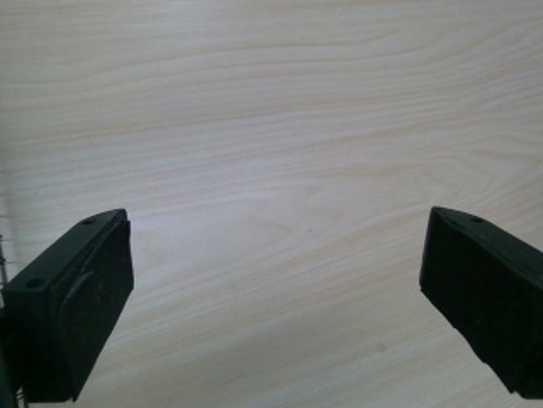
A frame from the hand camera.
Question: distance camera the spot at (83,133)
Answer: 21.0 centimeters, roughly.

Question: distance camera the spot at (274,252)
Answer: 22.9 centimeters, roughly.

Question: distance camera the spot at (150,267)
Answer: 20.3 centimeters, roughly.

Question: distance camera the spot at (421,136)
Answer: 29.2 centimeters, roughly.

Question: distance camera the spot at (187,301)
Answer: 20.5 centimeters, roughly.

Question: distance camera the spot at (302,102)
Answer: 26.5 centimeters, roughly.

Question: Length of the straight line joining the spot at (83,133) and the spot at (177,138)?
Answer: roughly 5.5 centimeters

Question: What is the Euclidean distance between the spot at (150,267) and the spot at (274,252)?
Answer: About 7.5 centimeters.

